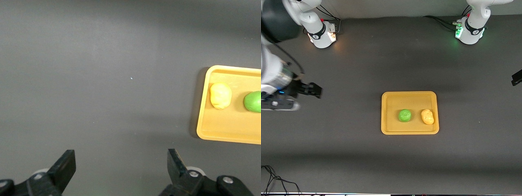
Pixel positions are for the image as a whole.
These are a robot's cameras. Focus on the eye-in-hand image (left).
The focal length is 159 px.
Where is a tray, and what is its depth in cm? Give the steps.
Pixel: (228, 128)
Opposite edges: (228, 141), (234, 67)
Span in the image = sqrt((234 - 228)**2 + (141 - 67)**2) = 74 px
Real span ~ 26.4 cm
Depth = focal length * real span / span in the image = 159 * 26.4 / 74 = 56.7 cm
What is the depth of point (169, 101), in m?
0.575
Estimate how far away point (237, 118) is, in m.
0.579
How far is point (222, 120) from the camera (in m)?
0.581
